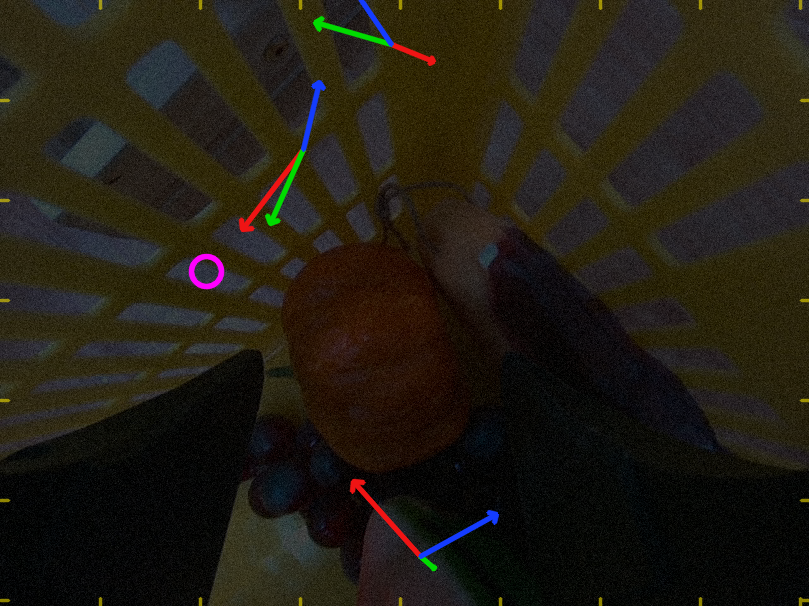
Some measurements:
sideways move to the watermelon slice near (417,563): 1.1cm to the right.
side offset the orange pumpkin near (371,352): 0.2cm to the left.
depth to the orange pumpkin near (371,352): 14.1cm.
